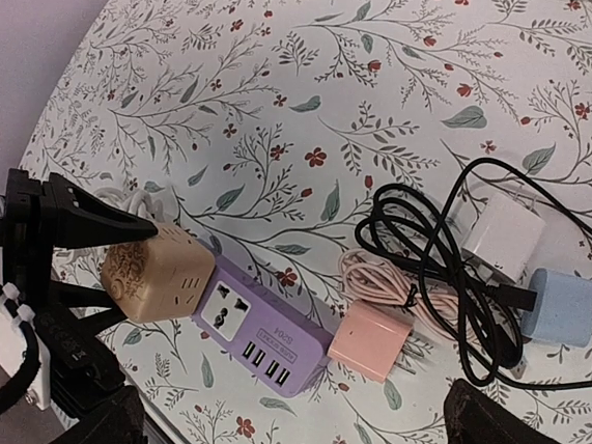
If the pink charger @ (371, 341) were picked up and set down at the white charger @ (506, 236), it would have traveled across the image to the right.
The side of the image the pink charger @ (371, 341) must move toward to reach the blue charger @ (566, 308) is the right.
the on-screen vertical direction for getting the white charger @ (506, 236) to the pink charger @ (371, 341) is down
For the blue charger @ (566, 308) versus the white charger @ (506, 236) in the camera frame, the vertical direction is down.
